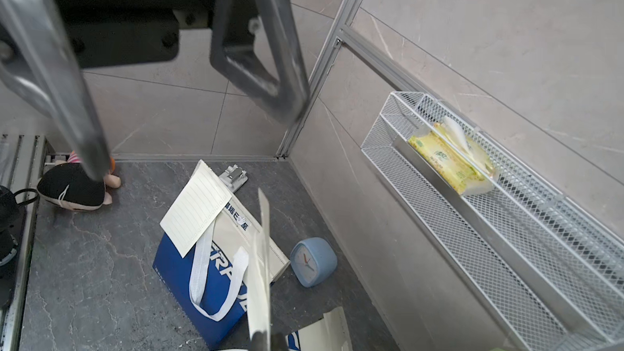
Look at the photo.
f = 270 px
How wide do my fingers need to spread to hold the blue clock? Somewhere near 4.1 inches.
